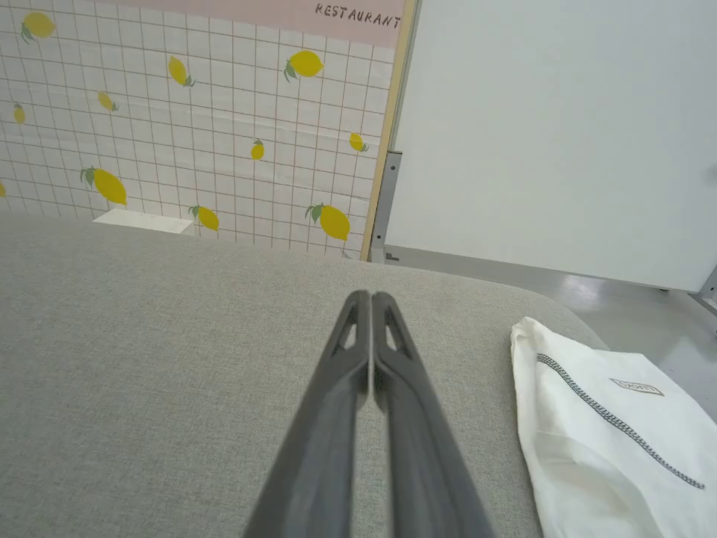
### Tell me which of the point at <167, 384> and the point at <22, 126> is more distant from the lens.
the point at <22, 126>

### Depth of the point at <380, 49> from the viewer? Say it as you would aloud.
thirty-one inches

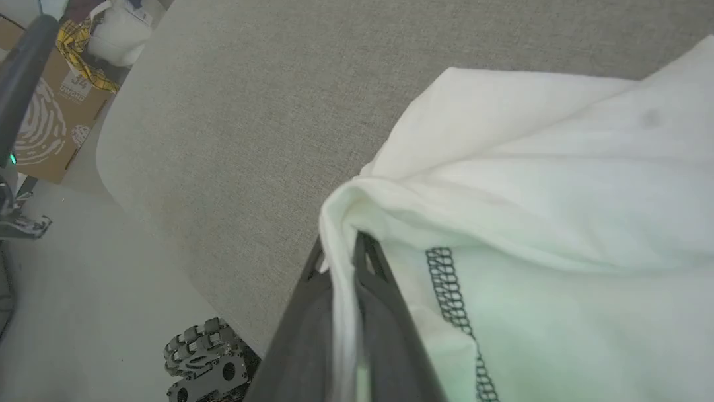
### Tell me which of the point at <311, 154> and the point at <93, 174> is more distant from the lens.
the point at <93, 174>

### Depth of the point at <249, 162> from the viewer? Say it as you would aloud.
ten inches

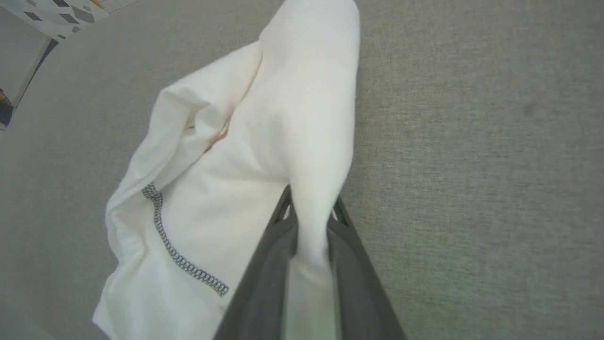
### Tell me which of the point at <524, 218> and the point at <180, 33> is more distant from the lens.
the point at <180, 33>

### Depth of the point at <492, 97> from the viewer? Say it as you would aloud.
five inches

